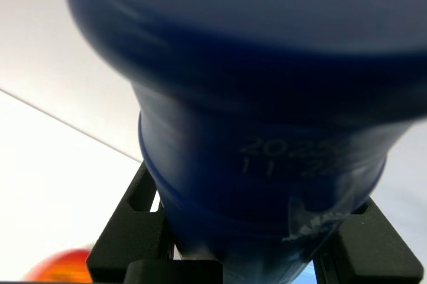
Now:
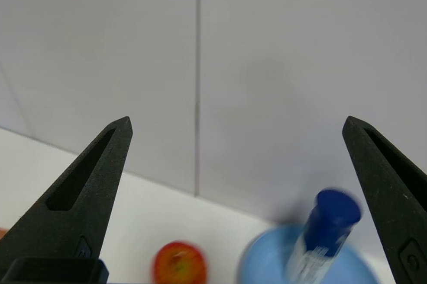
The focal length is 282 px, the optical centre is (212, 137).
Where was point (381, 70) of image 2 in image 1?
out of view
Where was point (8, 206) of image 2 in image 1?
out of view
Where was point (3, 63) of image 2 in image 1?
out of view
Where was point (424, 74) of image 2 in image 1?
out of view
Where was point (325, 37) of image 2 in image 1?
out of view
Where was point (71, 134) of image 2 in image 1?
out of view
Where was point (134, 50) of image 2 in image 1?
out of view
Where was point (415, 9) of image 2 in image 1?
out of view
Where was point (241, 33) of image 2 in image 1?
out of view
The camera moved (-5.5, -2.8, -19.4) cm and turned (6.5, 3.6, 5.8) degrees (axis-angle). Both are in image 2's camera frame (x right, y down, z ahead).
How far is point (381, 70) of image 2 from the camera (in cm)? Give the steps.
Match in image 1: out of view, so can't triangulate
Estimated depth ≈ 29.2 cm
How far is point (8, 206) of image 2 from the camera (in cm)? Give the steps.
Match in image 1: out of view, so can't triangulate
Estimated depth ≈ 50.9 cm
